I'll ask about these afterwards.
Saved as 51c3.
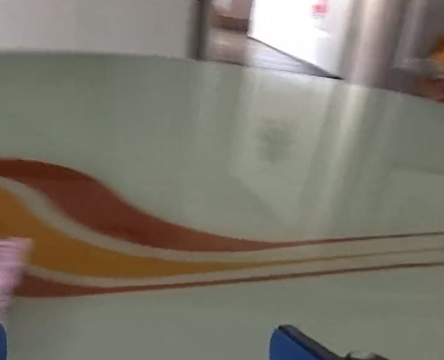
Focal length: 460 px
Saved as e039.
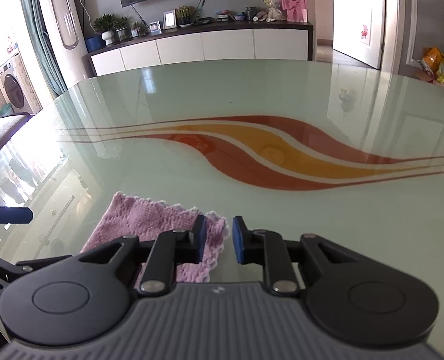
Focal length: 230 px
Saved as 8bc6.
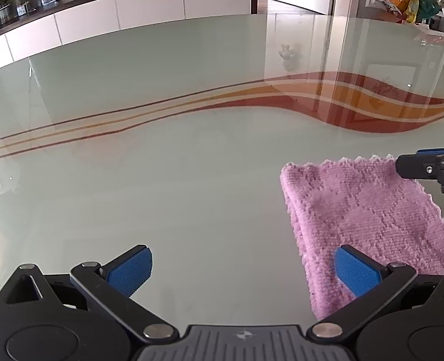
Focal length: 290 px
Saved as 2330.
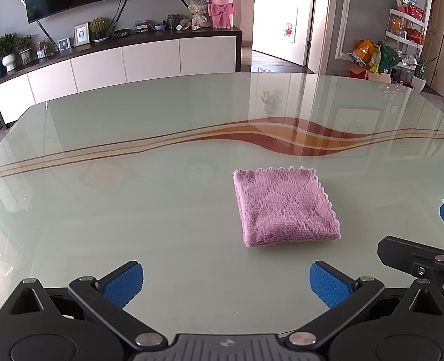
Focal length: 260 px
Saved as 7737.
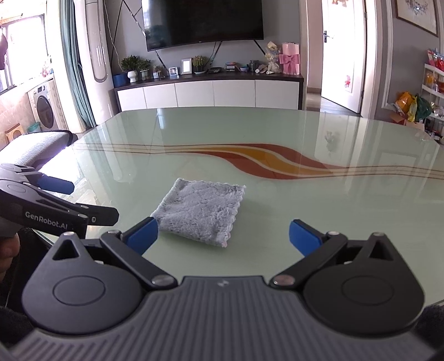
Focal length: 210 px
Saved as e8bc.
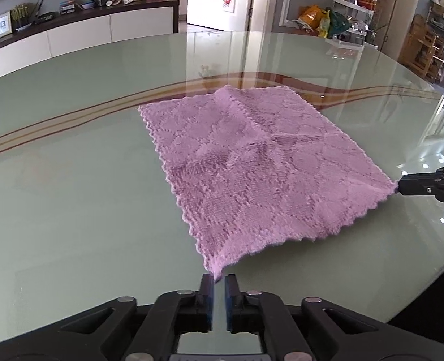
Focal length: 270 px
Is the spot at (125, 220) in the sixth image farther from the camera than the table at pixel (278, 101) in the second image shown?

no

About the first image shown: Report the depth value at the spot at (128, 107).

40.9 cm

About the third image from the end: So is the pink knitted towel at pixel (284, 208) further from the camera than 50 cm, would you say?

no

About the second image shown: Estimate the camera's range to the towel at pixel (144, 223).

17.0 cm

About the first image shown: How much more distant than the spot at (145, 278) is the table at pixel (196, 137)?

14.8 cm

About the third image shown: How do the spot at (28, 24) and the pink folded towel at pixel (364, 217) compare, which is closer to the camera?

the pink folded towel at pixel (364, 217)

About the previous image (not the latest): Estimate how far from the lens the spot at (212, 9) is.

146.9 cm

